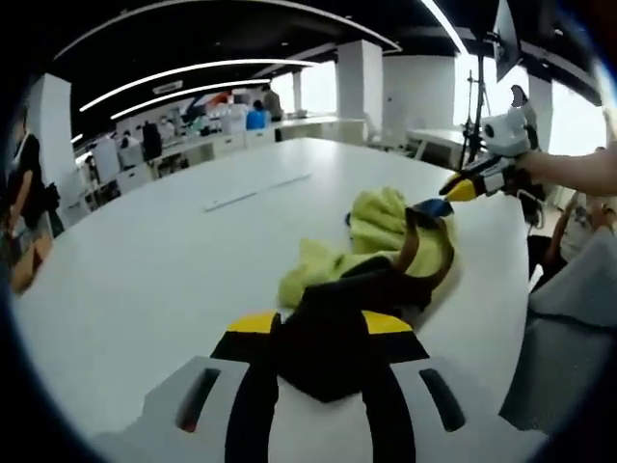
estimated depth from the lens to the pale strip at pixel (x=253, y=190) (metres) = 0.484
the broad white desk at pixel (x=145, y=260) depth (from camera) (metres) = 0.270
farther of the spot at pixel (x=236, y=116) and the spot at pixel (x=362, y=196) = spot at pixel (x=236, y=116)
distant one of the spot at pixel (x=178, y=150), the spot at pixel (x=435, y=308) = spot at pixel (x=178, y=150)
